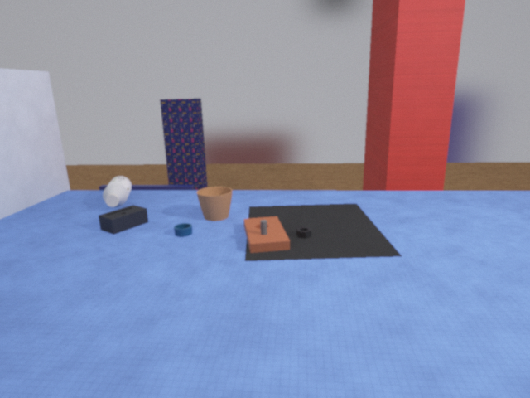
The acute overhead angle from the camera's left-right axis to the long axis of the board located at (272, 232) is 82 deg.
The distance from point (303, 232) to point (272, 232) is 6 centimeters.
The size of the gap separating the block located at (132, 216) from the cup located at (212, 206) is 11 centimeters.
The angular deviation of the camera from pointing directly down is 73 deg.
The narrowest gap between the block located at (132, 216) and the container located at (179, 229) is 10 centimeters.
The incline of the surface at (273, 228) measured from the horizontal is 0 deg.
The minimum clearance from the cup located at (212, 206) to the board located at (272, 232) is 6 centimeters.
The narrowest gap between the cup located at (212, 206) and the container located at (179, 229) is 6 centimeters.
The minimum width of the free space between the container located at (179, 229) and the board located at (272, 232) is 11 centimeters.
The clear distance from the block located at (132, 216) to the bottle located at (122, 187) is 7 centimeters.
